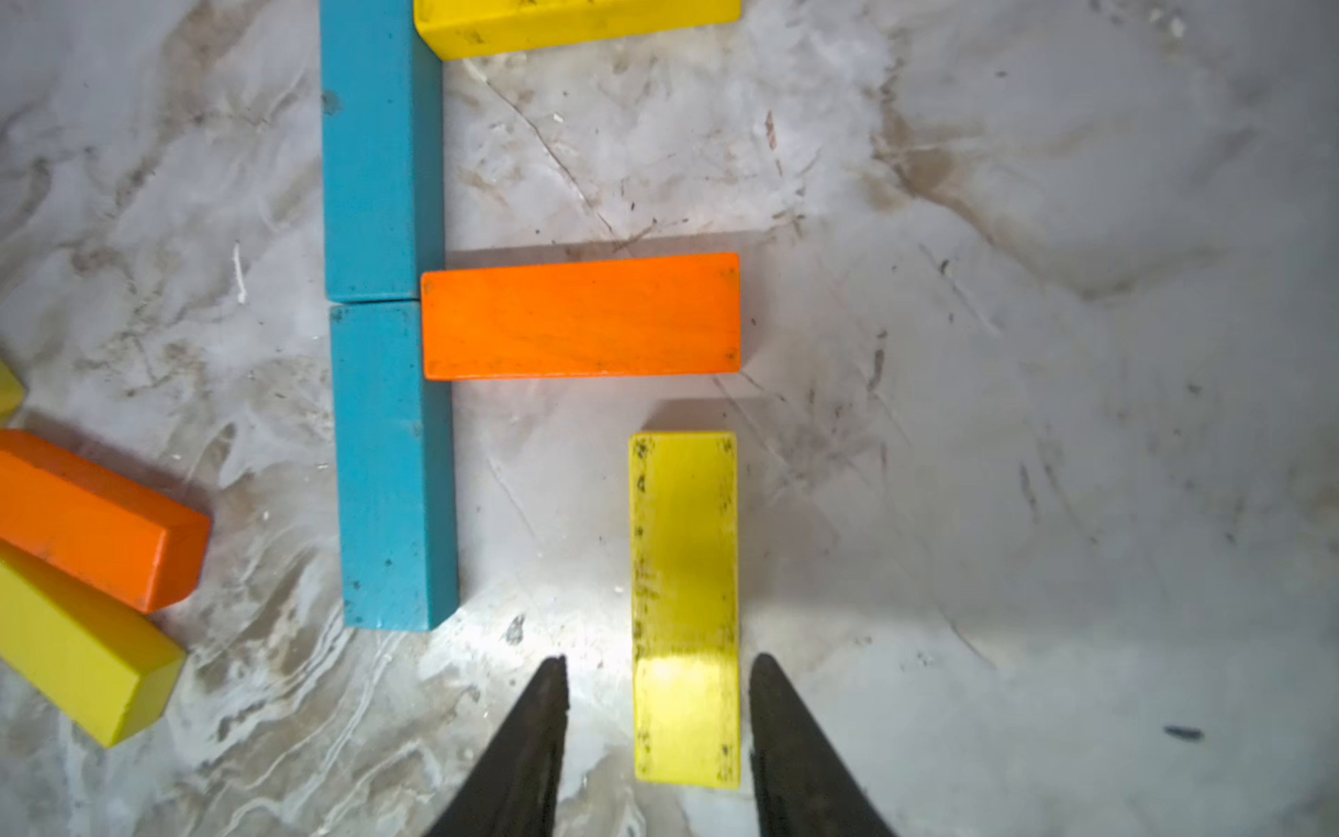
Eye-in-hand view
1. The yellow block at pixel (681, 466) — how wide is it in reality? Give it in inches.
About 1.1 in, judging by the image.
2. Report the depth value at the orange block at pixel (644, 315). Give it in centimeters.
It's about 12.3 cm away.
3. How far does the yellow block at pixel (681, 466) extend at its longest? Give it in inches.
Probably 3.4 in.
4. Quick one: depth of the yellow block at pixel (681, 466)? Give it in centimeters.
Close to 12.1 cm.
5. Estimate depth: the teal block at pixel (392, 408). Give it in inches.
About 5.3 in.
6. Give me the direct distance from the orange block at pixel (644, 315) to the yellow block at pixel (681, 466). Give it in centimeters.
I'd say 3.8 cm.
